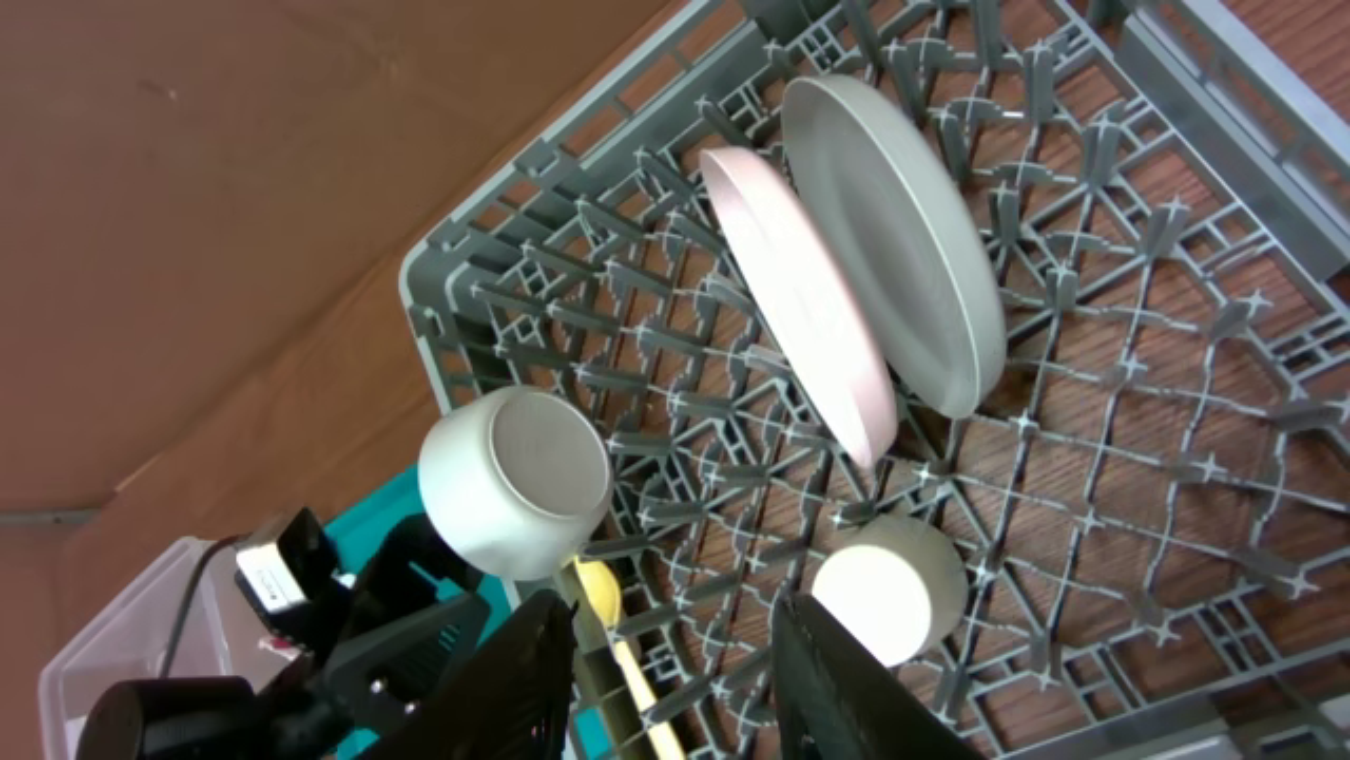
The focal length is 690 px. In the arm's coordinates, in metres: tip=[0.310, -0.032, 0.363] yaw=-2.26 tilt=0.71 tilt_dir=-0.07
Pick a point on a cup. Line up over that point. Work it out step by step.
Cup: pixel (494, 471)
Going straight down, the gripper lands at: (936, 503)
Error right in the picture ≈ -0.203 m
Error up in the picture ≈ 0.019 m
Picture right, in the arm's axes = (cos(yaw), sin(yaw)) = (cos(-2.26), sin(-2.26)) = (-0.636, -0.772)
Picture up, in the arm's axes = (-sin(yaw), cos(yaw)) = (0.772, -0.636)
Move = error right × picture right + error up × picture up = -0.203 × (-0.636, -0.772) + 0.019 × (0.772, -0.636) = (0.144, 0.145) m
New position = tip + move = (0.310, -0.032) + (0.144, 0.145) = (0.454, 0.113) m
Distance to move = √(0.144² + 0.145²) = 0.204 m
Lined up before moving (within 0.02 m)? 0.204 ≥ 0.02, so no
